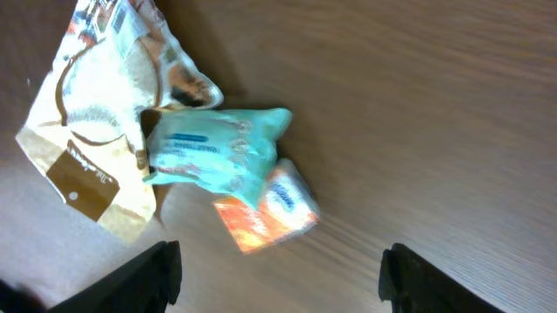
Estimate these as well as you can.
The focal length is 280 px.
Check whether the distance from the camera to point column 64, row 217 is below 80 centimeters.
Yes

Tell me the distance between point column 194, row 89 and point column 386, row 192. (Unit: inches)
7 inches

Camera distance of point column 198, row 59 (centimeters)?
25 centimeters

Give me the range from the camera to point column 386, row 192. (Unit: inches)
8 inches

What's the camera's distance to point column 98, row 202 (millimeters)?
297 millimeters

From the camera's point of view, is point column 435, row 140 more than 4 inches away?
Yes

